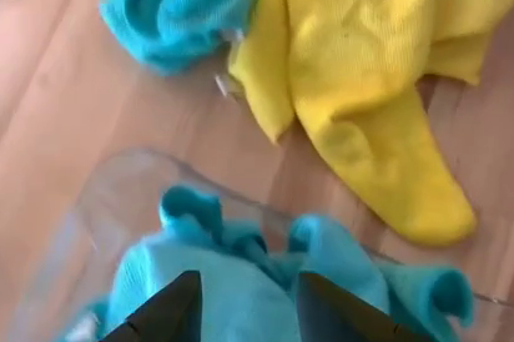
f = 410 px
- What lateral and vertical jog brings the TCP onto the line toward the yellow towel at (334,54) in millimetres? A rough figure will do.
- 74 millimetres to the right, then 70 millimetres up
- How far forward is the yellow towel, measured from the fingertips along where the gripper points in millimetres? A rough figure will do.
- 219 millimetres
